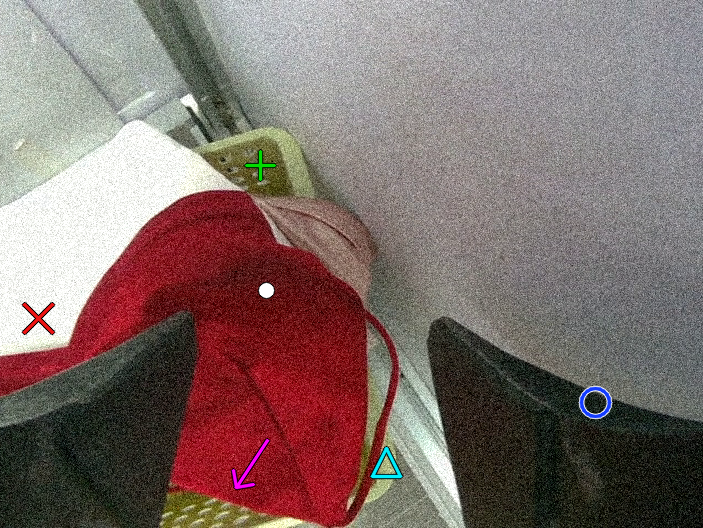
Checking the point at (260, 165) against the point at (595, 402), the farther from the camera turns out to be the point at (260, 165).
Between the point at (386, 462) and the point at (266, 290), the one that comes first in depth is the point at (266, 290).
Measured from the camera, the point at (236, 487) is 0.192 m away.
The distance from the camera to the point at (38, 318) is 0.210 m.
